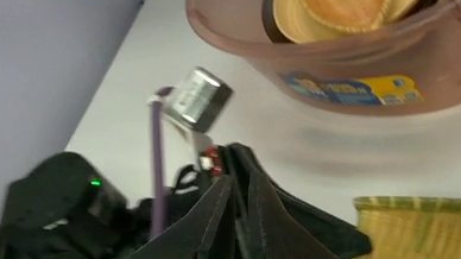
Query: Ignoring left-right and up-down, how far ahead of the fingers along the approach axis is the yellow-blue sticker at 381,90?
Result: 22.0 cm
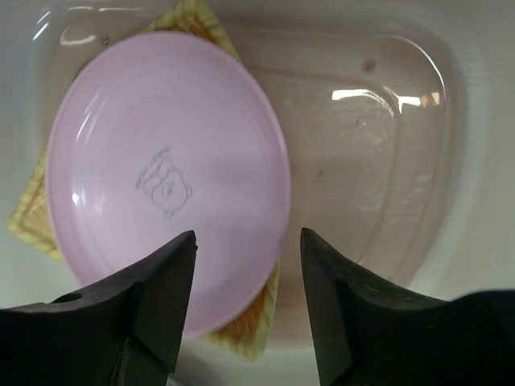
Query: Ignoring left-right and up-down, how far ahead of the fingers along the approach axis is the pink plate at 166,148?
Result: 7.3 cm
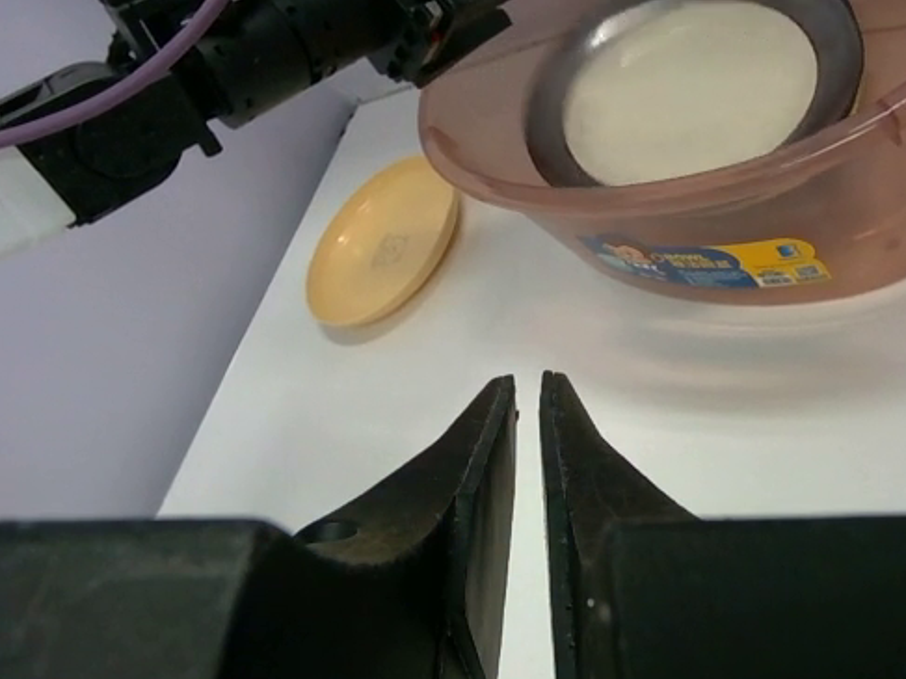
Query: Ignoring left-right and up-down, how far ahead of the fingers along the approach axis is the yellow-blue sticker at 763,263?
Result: 17.9 cm
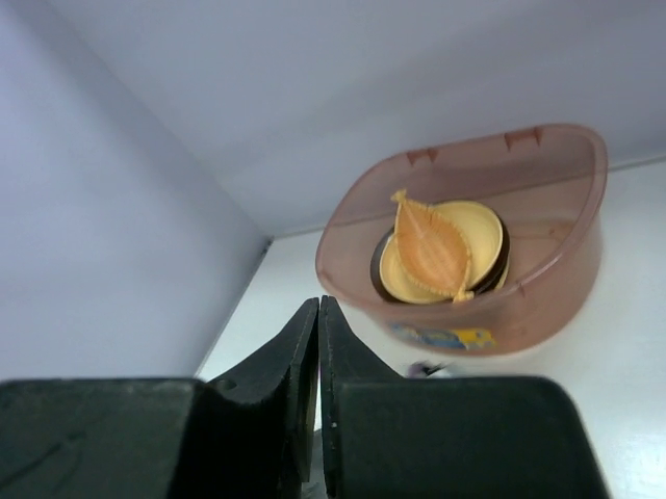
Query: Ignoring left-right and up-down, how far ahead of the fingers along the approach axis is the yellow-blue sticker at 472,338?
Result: 16.3 cm
